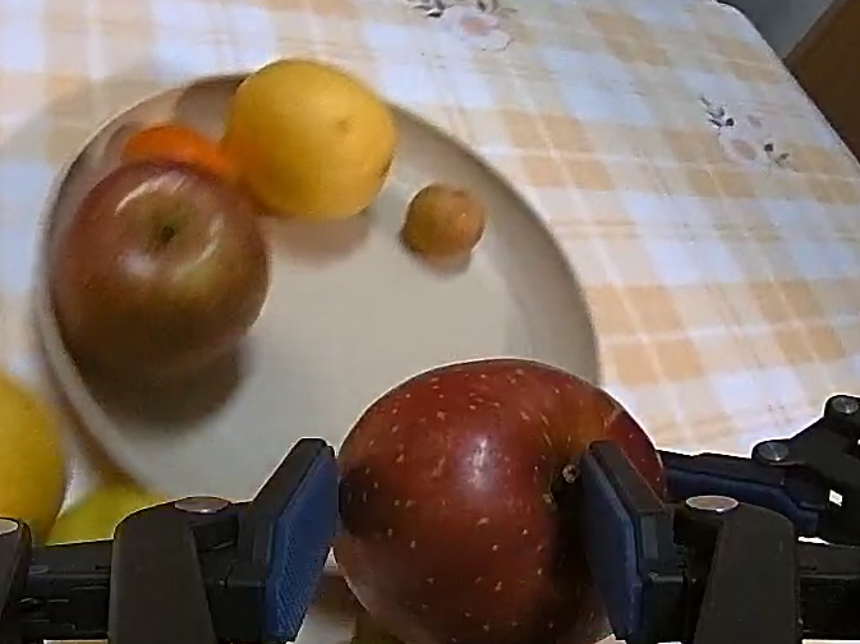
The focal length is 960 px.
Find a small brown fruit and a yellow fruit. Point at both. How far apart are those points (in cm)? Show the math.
Small brown fruit: pixel (444, 220), depth ≈ 35.7 cm
Yellow fruit: pixel (313, 156), depth ≈ 31.4 cm
Offset in the image plane ≈ 4.7 cm
Depth offset = 35.7 - 31.4 = 4.3 cm
Straight-line distance = sqrt(offset in the image plane^2 + depth offset^2) = sqrt(4.7^2 + 4.3^2) = 6.4 cm
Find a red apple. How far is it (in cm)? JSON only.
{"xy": [473, 498], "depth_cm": 13.6}
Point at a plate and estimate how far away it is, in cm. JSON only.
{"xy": [550, 268], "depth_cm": 36.9}
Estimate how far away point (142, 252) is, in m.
0.248
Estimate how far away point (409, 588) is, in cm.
13.7
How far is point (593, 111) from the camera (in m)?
0.495
